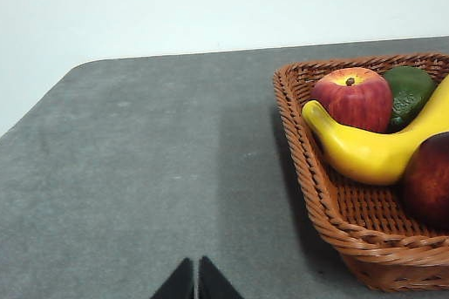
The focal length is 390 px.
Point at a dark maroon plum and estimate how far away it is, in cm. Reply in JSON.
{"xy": [440, 179], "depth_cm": 25.1}
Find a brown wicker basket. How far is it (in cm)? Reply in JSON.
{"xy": [365, 248], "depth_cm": 20.2}
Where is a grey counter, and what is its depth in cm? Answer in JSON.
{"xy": [129, 182], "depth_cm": 37.4}
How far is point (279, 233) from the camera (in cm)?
30.0
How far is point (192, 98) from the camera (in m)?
0.54
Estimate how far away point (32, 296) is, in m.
0.27
